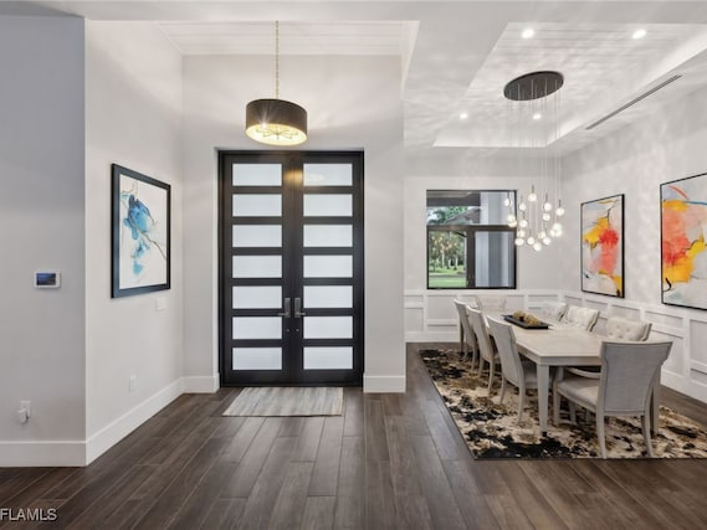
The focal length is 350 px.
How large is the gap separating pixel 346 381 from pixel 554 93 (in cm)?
441

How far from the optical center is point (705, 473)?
230 centimetres

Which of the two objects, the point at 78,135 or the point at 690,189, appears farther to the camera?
the point at 690,189

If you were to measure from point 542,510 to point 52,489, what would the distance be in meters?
3.04

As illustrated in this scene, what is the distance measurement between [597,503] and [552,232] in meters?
2.77

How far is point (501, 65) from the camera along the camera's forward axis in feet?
12.0

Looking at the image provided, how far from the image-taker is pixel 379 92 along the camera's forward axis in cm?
390

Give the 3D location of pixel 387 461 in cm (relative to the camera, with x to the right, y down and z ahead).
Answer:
(25, 143, 256)

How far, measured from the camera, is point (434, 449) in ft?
8.84

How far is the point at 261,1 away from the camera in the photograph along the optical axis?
7.80ft

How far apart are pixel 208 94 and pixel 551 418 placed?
4.86 meters

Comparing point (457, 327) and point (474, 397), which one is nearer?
point (474, 397)

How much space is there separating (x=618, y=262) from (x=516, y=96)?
273 cm

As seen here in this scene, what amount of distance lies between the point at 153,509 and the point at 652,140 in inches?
240

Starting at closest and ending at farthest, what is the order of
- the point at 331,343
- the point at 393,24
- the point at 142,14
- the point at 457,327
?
1. the point at 142,14
2. the point at 393,24
3. the point at 331,343
4. the point at 457,327

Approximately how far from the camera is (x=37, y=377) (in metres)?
2.61

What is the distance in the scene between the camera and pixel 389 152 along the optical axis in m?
3.89

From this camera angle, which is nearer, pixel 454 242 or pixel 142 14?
pixel 142 14

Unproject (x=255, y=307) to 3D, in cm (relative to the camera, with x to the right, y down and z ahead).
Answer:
(-113, 49, 415)

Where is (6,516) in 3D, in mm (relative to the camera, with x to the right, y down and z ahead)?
(-1969, 1438, 2095)

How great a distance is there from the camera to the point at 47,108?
262cm

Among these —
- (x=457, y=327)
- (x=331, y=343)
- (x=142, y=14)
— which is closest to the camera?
(x=142, y=14)

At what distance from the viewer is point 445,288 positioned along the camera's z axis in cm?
638
